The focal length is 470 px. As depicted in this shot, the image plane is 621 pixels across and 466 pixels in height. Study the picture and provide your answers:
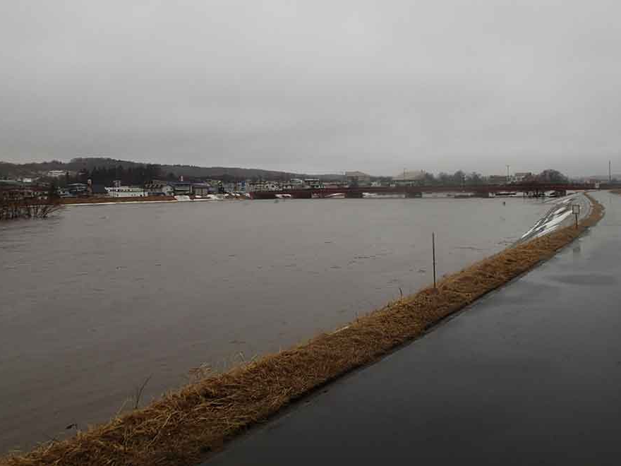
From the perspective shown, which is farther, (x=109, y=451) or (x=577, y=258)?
(x=577, y=258)

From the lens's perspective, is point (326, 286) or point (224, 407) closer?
point (224, 407)

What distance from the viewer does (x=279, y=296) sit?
459 inches

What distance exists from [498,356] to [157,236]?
2722 cm

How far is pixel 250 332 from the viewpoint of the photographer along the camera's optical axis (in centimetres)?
862

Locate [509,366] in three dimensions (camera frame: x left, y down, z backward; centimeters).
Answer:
(-230, 153, -536)

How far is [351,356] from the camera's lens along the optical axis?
5.80 meters

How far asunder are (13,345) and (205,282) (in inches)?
232

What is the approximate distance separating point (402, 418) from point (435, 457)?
0.62 metres

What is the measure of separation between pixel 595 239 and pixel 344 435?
16.3m

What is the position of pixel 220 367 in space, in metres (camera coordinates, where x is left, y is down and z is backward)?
(1.29, 1.93, -6.74)

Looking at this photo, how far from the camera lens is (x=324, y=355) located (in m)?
5.84

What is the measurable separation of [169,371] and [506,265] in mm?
8643

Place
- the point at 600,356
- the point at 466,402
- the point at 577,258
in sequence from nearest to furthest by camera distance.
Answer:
the point at 466,402 → the point at 600,356 → the point at 577,258

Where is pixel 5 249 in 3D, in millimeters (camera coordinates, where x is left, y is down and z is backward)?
(15230, 835, -23608)

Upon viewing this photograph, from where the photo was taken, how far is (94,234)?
105 ft

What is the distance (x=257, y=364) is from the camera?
18.4 feet

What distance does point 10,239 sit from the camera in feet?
94.4

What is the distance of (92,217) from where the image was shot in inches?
2078

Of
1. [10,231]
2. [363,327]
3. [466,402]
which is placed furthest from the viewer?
[10,231]

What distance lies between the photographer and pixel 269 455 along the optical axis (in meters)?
3.72

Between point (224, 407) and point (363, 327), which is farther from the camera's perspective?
point (363, 327)

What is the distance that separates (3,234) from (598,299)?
36249 millimetres
